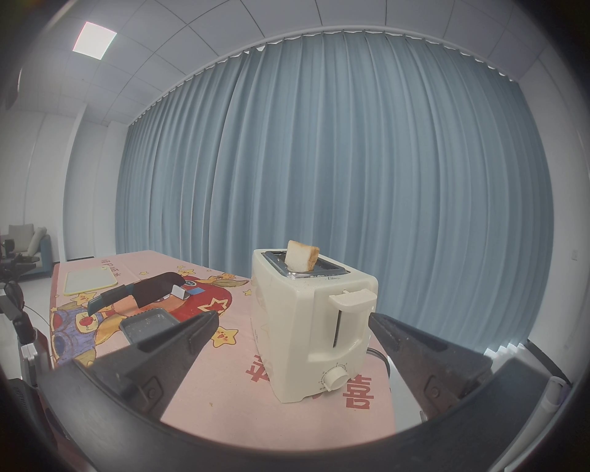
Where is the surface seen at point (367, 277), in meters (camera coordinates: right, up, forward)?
(0.087, -0.049, 0.176)

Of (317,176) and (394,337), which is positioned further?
(317,176)

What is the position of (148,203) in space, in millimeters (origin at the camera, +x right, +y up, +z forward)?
(-1852, 403, 1565)

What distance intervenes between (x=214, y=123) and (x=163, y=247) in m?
1.40

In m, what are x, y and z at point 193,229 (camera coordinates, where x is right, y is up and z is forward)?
(-0.899, 0.053, 1.278)

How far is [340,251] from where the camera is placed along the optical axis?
93.6 cm

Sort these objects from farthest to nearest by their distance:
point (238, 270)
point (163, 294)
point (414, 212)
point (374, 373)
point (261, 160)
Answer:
point (238, 270)
point (261, 160)
point (414, 212)
point (163, 294)
point (374, 373)

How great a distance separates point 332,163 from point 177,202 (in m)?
1.49

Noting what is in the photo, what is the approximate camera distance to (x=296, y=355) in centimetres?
14.0

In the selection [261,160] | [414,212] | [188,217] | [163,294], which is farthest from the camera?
[188,217]

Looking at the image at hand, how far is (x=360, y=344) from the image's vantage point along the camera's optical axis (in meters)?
0.17

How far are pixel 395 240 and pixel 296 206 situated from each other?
64.6 centimetres

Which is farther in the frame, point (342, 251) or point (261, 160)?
point (261, 160)

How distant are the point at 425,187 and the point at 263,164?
3.500 feet

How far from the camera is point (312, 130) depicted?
96.1 cm

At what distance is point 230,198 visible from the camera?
116.8 centimetres

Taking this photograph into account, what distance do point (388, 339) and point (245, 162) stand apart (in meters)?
1.27

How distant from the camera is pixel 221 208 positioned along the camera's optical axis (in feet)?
3.85

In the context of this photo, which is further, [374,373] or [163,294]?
[163,294]

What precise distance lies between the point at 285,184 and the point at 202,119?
4.065 feet

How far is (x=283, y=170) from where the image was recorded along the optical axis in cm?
101.5

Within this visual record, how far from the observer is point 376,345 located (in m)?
0.25

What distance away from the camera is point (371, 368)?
195 millimetres
